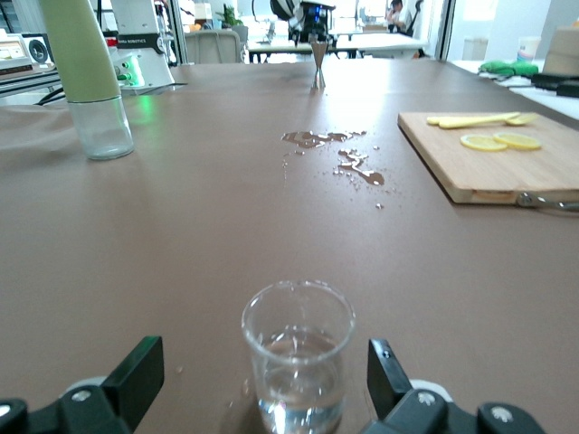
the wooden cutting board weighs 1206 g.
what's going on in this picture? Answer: a black gripper is reaching toward a clear glass on a brown table, with spilled liquid, a cutting board with lemon slices and a green-topped bottle further back.
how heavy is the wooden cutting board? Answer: the cutting board weighs 1206 g.
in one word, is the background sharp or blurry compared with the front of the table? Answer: blurry
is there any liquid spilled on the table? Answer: yes, there is
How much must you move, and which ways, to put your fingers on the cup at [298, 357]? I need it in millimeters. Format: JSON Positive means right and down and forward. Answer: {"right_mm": 15, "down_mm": 24, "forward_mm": 33}
